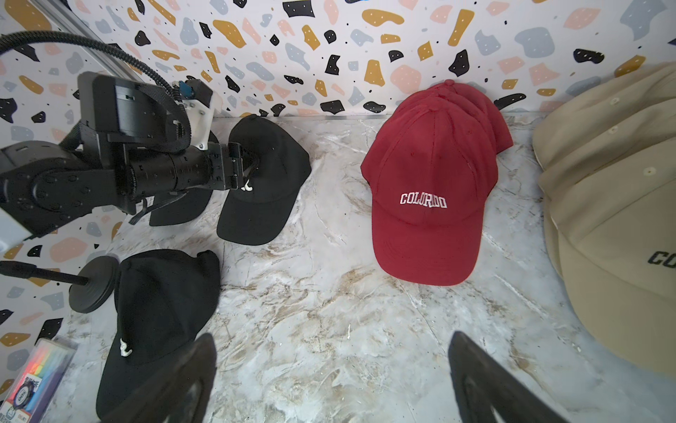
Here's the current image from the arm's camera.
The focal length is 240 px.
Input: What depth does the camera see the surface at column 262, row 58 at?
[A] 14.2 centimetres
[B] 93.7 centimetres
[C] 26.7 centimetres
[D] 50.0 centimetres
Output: [D]
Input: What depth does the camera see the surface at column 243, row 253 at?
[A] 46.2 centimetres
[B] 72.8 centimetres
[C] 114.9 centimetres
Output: [A]
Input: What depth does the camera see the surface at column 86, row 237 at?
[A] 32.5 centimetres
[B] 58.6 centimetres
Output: [B]
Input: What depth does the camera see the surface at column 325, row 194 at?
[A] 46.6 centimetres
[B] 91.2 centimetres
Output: [A]
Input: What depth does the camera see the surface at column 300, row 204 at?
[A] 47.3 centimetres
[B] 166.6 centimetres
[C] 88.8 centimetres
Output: [A]
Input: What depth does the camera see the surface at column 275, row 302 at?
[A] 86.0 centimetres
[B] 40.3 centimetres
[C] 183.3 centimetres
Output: [B]
